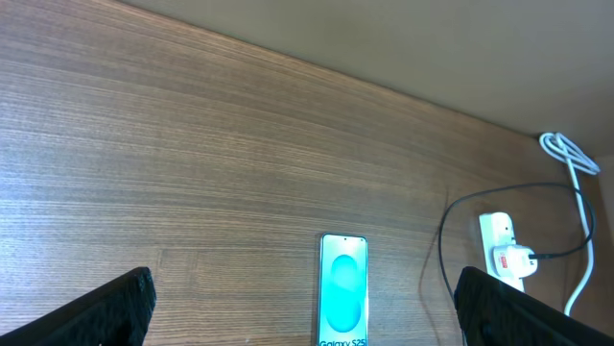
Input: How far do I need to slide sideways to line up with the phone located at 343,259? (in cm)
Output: right by 4.8 cm
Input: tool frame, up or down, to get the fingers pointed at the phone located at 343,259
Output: down
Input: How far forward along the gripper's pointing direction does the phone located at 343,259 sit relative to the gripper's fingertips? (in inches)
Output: approx. 9.7 in
